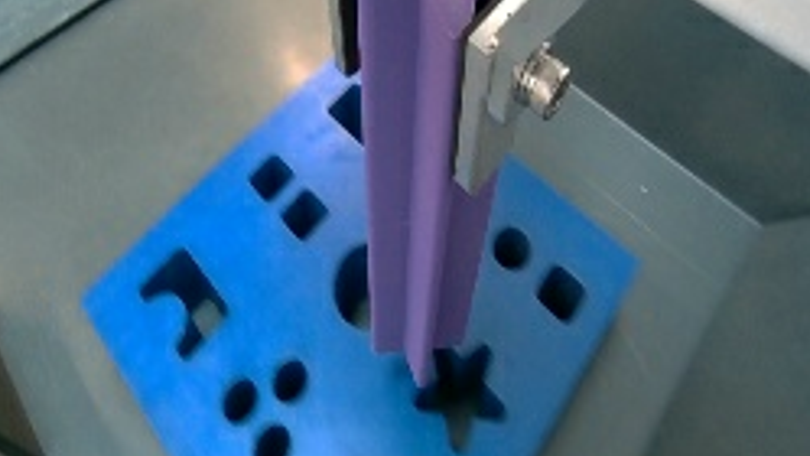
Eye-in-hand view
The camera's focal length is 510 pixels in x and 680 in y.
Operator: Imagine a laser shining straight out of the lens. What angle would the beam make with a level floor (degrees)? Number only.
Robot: 56
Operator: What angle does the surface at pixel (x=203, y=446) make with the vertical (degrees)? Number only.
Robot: 90
